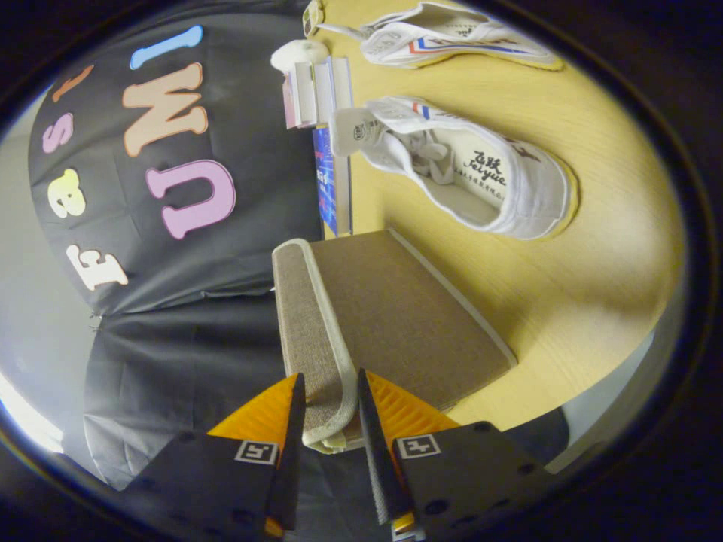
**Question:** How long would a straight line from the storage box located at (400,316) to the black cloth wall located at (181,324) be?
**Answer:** Somewhere around 42.2 inches.

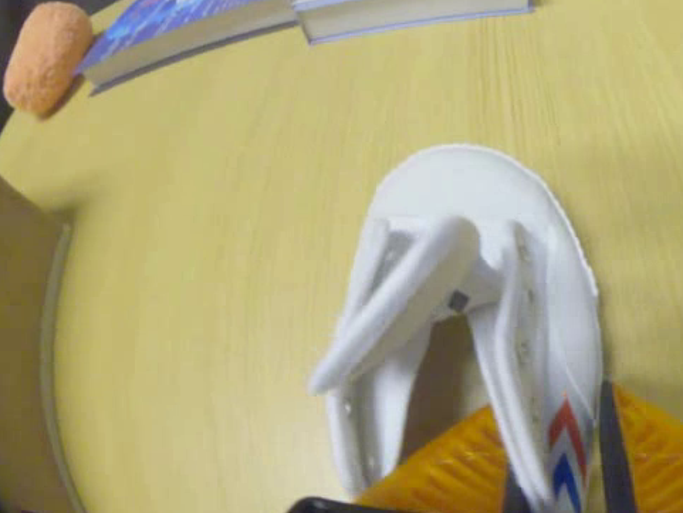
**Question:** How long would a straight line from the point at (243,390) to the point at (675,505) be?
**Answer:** Somewhere around 7.4 inches.

